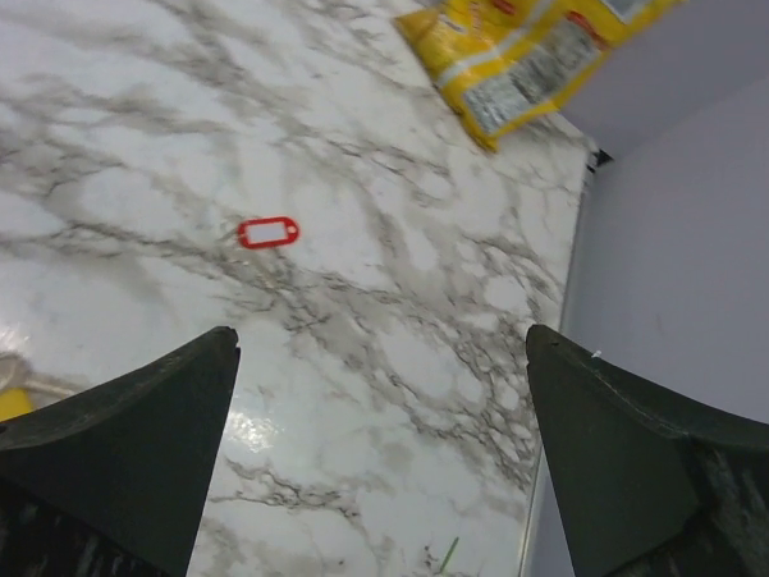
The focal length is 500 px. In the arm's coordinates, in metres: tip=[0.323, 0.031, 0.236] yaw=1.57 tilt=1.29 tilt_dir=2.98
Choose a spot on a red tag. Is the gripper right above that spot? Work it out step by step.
Red tag: pixel (268, 230)
Spot straight below the gripper: (223, 411)
Gap right in the image: about 0.017 m
Gap up in the image: about 0.132 m
Image right, in the arm's axes = (cos(yaw), sin(yaw)) = (cos(1.57), sin(1.57)) = (0.001, 1.000)
Image up, in the arm's axes = (-sin(yaw), cos(yaw)) = (-1.000, 0.001)
Move = gap right * image right + gap up * image up = 0.017 * (0.001, 1.000) + 0.132 * (-1.000, 0.001) = (-0.132, 0.017) m
Target = tip + move = (0.323, 0.031) + (-0.132, 0.017) = (0.191, 0.048) m
Distance to move = sqrt((-0.132)^2 + 0.017^2) = 0.133 m
Lined up (within 0.02 m)? 0.133 >= 0.02, so no
